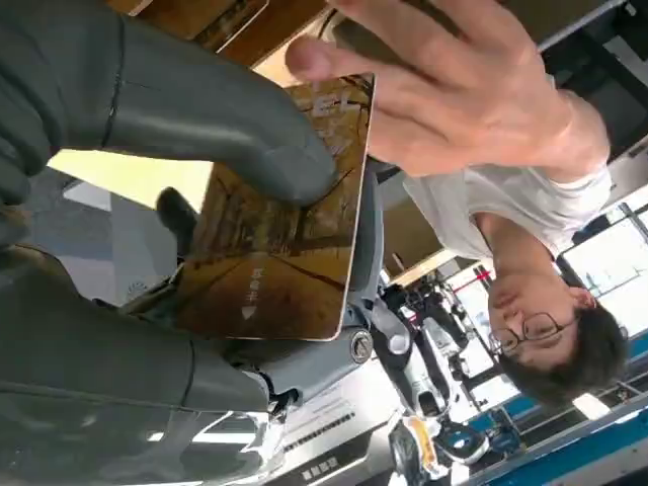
Prompt: Estimate depth: point [381, 322]. Report lengths in feet. Just the number.
Response: 6.5

Prompt: Checking: how far is point [163, 270] from my camera right now? Report lengths in feet. Just the number.
Response: 5.1

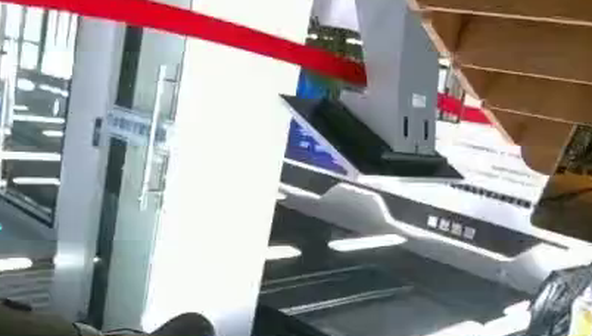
Prompt: Estimate depth: point [327, 174]. Report lengths in feet. Just the number.
Response: 31.6

Prompt: Checking: how far is point [404, 36] from my camera right now? Report lengths in feet. Just the number.
Response: 4.9

